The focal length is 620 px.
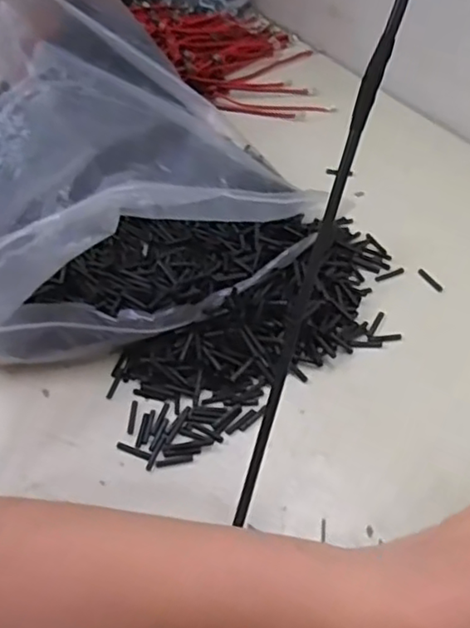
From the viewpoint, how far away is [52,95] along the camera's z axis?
538 mm

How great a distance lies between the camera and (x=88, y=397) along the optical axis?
0.453 meters

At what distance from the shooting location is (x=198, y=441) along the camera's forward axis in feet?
1.402

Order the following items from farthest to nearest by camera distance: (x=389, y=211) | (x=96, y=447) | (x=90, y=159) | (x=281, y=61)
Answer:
(x=281, y=61)
(x=389, y=211)
(x=90, y=159)
(x=96, y=447)

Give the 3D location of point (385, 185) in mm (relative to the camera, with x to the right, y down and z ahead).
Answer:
(139, -119, 574)

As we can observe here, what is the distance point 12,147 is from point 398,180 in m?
0.343

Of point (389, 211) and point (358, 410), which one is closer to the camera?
point (358, 410)

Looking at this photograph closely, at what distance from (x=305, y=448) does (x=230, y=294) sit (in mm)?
122

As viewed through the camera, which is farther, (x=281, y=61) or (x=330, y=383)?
(x=281, y=61)

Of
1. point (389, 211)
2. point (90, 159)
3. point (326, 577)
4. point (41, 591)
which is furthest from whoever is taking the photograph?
point (389, 211)

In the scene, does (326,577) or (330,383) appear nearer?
(326,577)

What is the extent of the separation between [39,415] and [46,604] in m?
0.184

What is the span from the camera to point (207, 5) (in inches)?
28.51

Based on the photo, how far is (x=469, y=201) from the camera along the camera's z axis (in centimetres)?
56.1

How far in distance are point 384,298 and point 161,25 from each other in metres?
0.365

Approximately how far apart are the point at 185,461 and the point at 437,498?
16.6 centimetres

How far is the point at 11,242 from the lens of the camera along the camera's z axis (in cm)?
41.6

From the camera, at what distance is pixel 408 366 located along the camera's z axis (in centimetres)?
46.0

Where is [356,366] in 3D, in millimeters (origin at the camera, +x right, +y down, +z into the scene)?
(90, 39, 460)

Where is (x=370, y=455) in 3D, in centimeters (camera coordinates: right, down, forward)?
(9.2, 9.5, 41.9)

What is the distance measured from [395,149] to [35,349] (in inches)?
14.96

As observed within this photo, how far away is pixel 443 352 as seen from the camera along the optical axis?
0.463m

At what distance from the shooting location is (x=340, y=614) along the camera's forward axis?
0.296 meters
